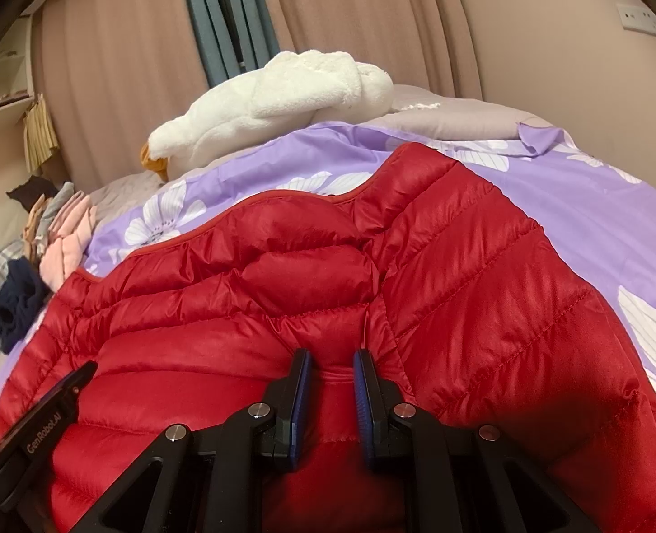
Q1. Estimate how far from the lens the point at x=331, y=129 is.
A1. ~42.4 cm

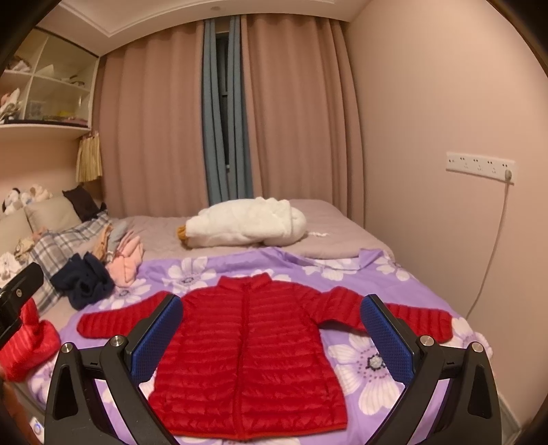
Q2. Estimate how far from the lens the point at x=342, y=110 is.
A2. ~137.6 cm

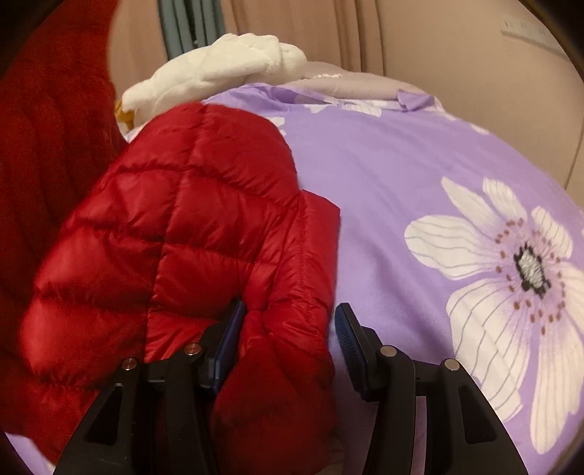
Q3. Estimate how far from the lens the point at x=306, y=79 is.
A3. ~43.3 cm

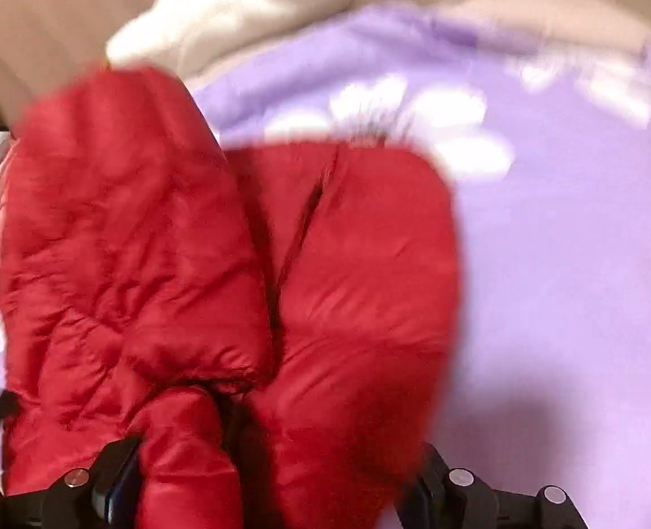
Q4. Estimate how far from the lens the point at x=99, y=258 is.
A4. ~10.5 cm

